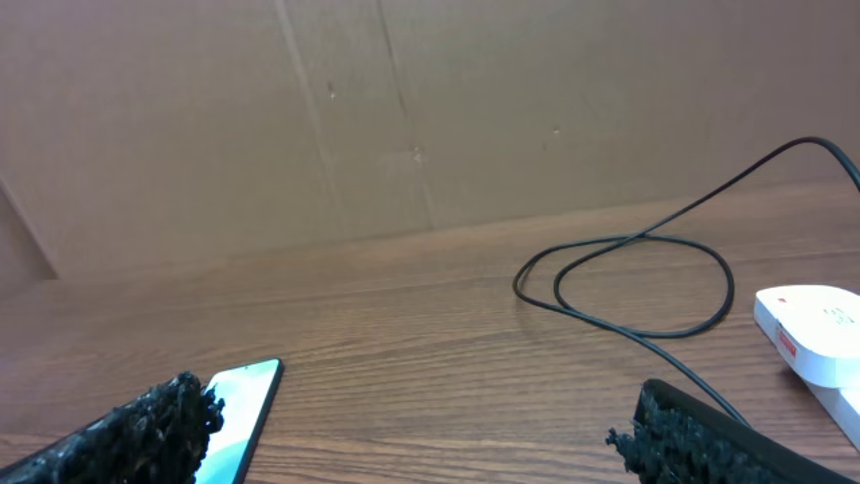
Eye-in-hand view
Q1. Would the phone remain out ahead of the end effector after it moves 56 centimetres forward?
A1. No

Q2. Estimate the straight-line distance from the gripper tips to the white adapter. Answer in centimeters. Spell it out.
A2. Thirty-two centimetres

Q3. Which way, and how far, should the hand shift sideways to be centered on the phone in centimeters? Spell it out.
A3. Left seventeen centimetres

